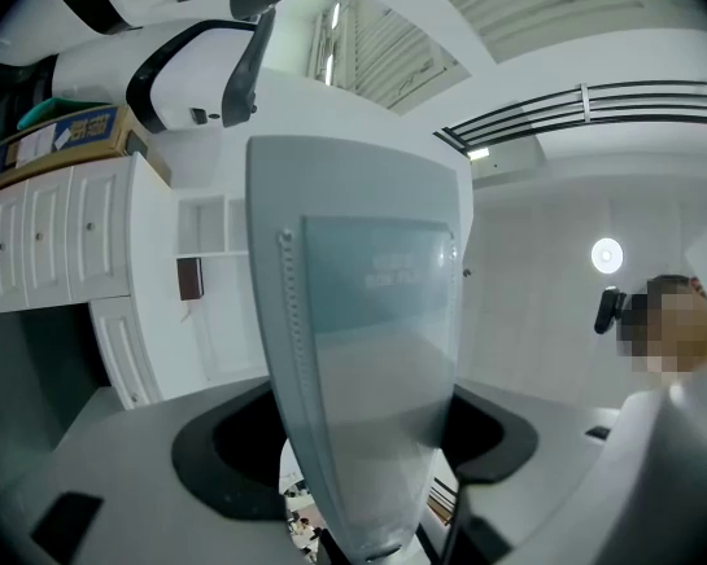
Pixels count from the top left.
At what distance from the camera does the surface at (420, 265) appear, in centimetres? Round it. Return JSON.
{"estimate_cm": 7}
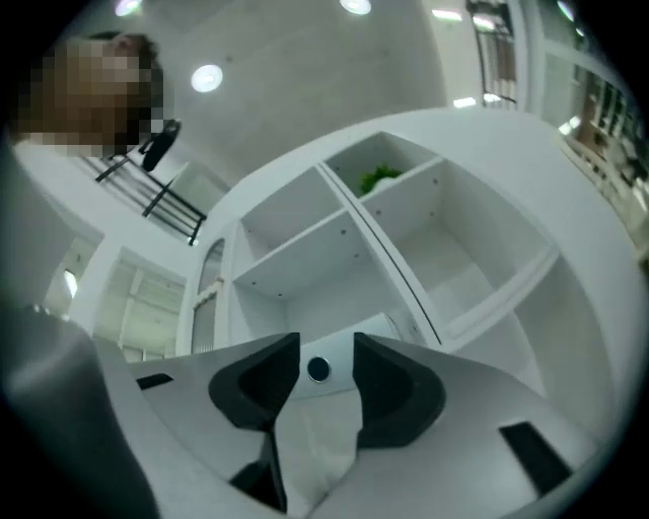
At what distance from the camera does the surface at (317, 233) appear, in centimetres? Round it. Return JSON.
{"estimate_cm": 37}
